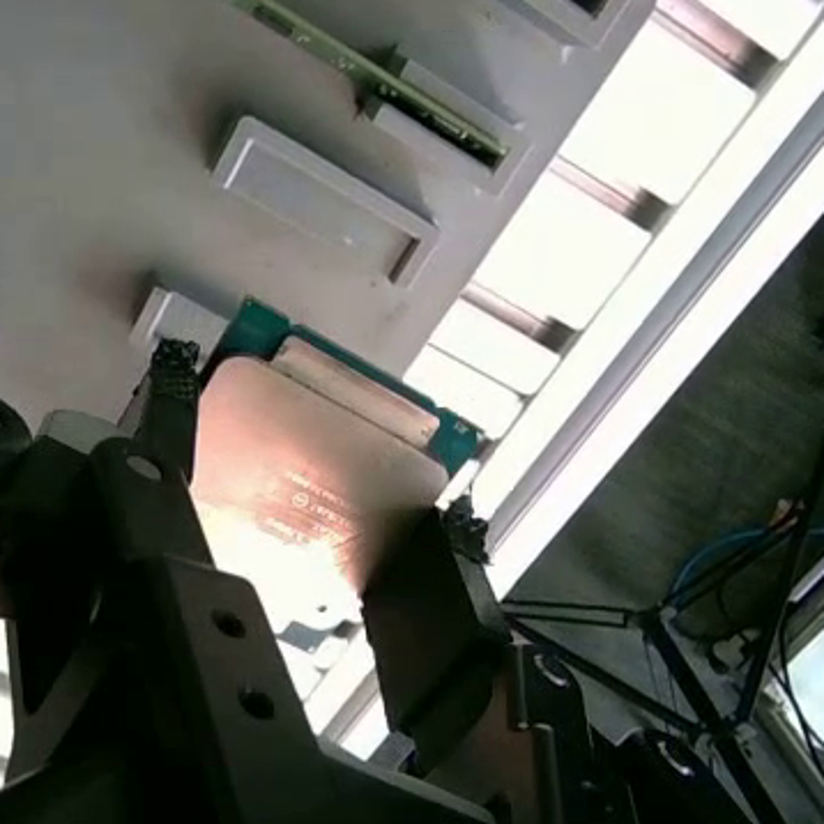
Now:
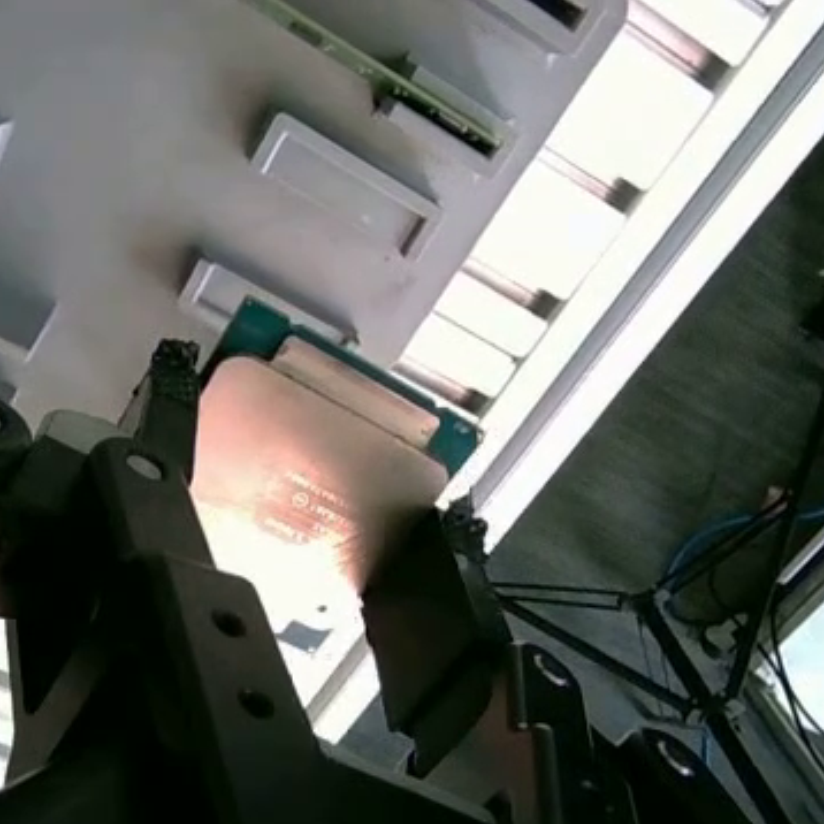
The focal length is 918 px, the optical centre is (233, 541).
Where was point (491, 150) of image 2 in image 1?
[495, 160]
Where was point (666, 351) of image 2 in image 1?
hidden
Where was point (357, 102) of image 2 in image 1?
[338, 103]
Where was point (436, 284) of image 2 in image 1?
[432, 312]
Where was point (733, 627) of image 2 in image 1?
[740, 642]
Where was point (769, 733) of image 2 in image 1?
[779, 752]
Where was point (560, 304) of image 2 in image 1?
[574, 335]
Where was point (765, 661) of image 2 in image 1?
[774, 679]
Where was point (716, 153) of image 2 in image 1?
[758, 162]
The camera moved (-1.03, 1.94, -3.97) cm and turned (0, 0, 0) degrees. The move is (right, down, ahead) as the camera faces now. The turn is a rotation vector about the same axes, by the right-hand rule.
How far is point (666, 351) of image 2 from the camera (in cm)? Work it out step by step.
Same point in image 1: hidden, so can't triangulate
Depth by eye ≈ 118.6 cm
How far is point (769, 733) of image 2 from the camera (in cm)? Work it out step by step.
Same point in image 1: (779, 752)
Lens distortion: too large to triangulate
Depth by eye ≈ 113.7 cm
